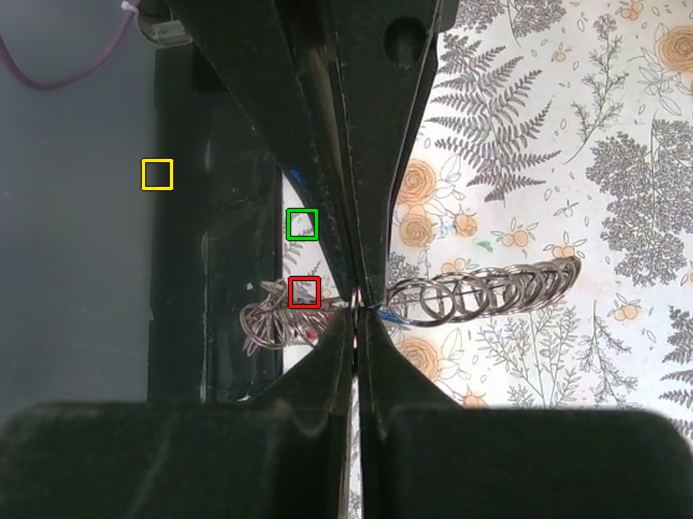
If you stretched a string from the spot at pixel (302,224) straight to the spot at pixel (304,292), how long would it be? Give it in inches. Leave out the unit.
2.3

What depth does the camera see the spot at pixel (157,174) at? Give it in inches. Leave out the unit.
18.3

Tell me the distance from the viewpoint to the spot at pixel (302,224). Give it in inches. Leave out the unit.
16.6

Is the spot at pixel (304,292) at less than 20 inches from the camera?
yes

